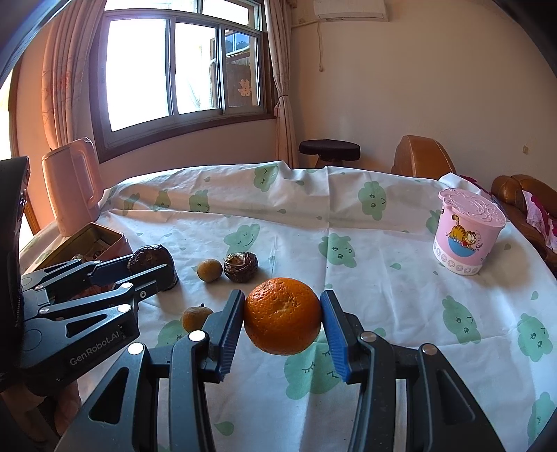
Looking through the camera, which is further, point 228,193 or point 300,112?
point 300,112

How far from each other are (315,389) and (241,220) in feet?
0.812

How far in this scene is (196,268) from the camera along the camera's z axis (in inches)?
9.29

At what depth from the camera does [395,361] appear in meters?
0.063

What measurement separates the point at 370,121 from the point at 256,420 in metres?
2.443

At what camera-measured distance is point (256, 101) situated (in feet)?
6.240

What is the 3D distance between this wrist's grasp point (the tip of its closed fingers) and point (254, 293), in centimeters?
2.3

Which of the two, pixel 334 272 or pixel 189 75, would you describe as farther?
pixel 189 75

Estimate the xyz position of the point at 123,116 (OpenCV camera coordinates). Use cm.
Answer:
(-98.2, -76.8, 89.3)

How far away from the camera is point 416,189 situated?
0.291 m

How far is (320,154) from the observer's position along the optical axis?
1.849 meters

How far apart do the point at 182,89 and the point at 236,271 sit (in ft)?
5.438

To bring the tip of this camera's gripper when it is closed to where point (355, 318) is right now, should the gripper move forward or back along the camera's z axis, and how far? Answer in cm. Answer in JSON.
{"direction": "back", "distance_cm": 3.9}

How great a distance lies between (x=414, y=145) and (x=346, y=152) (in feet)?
2.748

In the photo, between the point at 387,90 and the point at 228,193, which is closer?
the point at 228,193

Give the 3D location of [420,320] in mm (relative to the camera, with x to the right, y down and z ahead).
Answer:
(130, 76, 158)

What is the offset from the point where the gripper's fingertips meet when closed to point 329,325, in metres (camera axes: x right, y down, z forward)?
(0.022, 0.005, -0.033)

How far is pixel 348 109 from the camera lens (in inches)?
75.33

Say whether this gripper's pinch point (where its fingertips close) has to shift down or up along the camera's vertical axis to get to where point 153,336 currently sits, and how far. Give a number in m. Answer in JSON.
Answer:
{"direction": "down", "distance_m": 0.052}

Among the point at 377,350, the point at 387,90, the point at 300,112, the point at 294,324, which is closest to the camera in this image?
the point at 377,350

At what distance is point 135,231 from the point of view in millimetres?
311

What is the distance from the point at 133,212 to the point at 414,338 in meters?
0.487

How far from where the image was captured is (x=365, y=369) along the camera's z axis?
6.2 cm

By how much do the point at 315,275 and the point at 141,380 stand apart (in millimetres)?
187

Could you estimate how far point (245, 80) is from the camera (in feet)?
5.585

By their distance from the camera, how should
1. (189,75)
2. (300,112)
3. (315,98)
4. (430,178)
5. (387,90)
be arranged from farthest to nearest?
(300,112) > (315,98) > (387,90) > (189,75) > (430,178)

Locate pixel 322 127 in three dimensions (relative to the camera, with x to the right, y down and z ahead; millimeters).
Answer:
(473, -1283, 2164)
